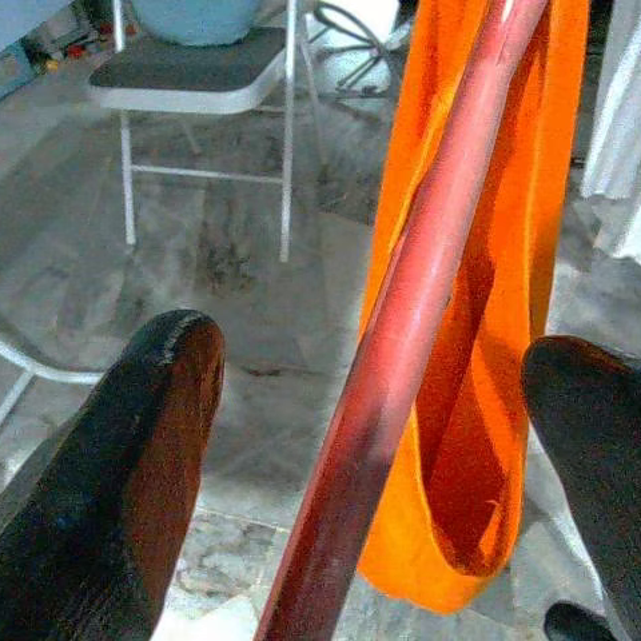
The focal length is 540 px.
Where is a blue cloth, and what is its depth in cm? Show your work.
Position in the image: (208, 20)
Edges: (140, 22), (253, 22)
Span in the image = 253 − 140 = 113 px
Physical span ≈ 23.8 cm
Distance = focal length × physical span ÷ span in the image = 540 × 23.8 ÷ 113 = 113.7 cm
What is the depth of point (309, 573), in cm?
8.7
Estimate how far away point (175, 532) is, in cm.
8.1
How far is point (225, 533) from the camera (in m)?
0.856
